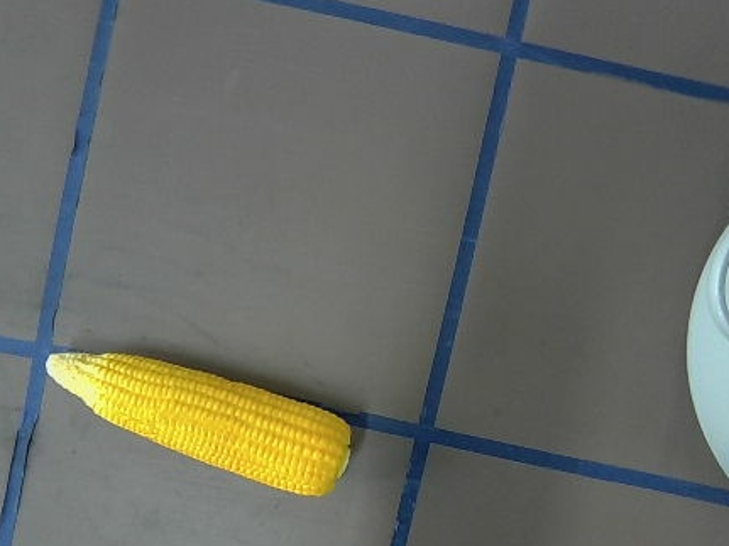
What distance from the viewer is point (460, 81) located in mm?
477

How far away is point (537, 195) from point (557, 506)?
19.2 cm

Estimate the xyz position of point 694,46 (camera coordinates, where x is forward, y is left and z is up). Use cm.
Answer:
(47.5, -19.7, 13.5)

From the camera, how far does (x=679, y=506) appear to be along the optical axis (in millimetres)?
474

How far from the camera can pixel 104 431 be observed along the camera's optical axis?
48.2cm

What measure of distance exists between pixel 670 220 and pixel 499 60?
0.141 meters

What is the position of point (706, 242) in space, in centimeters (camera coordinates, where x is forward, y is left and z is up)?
(47.4, -20.7, 1.8)

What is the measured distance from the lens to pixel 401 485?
0.478 m

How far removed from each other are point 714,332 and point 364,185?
213mm

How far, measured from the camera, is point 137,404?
439mm

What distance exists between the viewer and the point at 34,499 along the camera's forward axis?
48.2 cm

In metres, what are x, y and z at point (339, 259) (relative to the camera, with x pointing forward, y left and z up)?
(0.479, 0.015, 0.008)

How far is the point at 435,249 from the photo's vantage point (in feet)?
1.566

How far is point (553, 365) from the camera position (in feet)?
1.561

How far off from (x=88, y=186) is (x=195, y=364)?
0.412ft

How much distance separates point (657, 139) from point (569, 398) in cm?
16.5

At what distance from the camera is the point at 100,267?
0.481 m

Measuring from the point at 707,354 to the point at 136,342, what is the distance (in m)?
0.330
